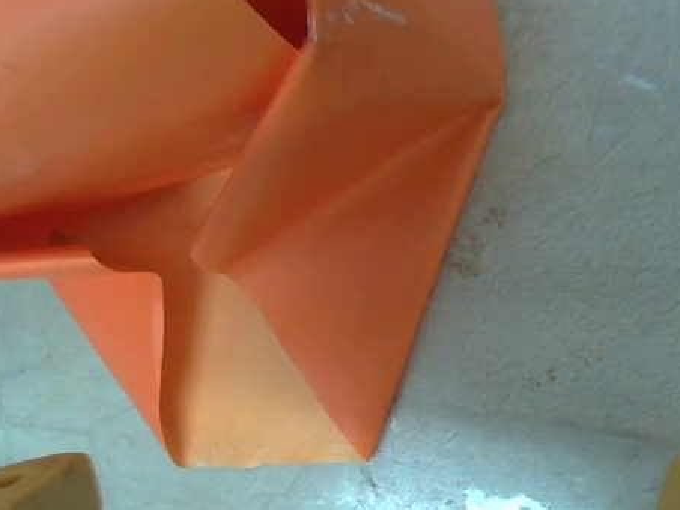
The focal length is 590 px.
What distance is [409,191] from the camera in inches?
4.61

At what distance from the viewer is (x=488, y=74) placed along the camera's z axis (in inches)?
4.04

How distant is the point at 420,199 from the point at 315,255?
2.5cm

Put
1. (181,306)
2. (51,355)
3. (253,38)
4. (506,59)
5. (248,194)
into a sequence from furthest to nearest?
(51,355) > (181,306) > (506,59) > (248,194) > (253,38)

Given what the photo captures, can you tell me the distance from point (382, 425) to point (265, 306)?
37 mm

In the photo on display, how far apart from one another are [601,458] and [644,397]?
1.4cm

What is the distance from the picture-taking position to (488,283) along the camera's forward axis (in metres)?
0.117

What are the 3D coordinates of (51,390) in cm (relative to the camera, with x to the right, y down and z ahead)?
(-8.9, 4.2, 18.8)

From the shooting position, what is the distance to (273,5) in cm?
6.4

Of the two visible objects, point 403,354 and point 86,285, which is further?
point 86,285

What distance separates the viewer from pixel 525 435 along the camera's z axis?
11.4cm

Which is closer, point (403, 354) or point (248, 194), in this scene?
point (248, 194)

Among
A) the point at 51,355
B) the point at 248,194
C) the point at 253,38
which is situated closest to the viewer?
the point at 253,38

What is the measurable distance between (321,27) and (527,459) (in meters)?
0.091

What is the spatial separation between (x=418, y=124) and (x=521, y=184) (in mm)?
27

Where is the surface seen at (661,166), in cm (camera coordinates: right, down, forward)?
(5.6, -1.6, 10.1)

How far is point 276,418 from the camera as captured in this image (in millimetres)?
141

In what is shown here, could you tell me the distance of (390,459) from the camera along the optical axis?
12.9 centimetres

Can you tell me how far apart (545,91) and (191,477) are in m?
0.129

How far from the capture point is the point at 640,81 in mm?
102

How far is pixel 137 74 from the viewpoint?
0.239 ft

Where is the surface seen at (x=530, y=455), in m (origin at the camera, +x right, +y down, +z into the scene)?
(0.037, 0.039, 0.113)

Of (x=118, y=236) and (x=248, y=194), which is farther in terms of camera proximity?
(x=118, y=236)
